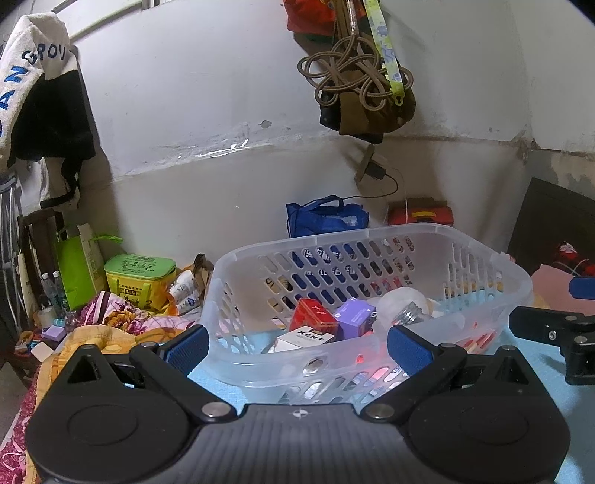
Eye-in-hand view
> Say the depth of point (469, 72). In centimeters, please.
73.0 cm
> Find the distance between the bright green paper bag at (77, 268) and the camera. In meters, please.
0.754 m
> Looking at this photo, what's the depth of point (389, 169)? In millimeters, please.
892 mm
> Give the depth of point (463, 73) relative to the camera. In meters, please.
0.736 m
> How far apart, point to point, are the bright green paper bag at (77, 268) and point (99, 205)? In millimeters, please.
279 mm
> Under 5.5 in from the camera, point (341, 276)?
No
